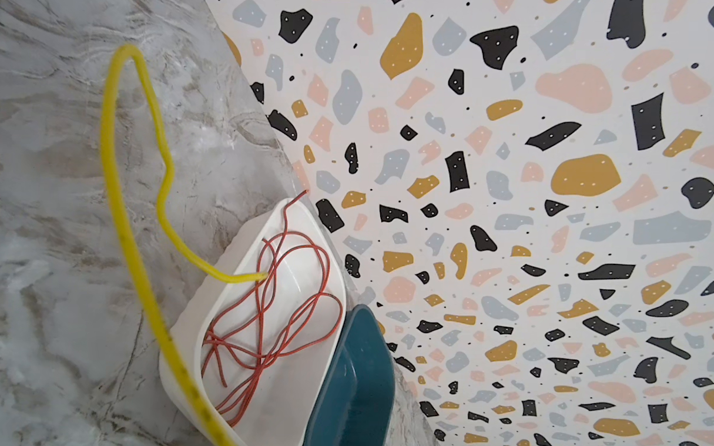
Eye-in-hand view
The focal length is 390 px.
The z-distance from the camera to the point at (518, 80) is 48.2 cm.
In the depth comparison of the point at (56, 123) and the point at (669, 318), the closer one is the point at (56, 123).
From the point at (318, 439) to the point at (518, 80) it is 45.0 cm.
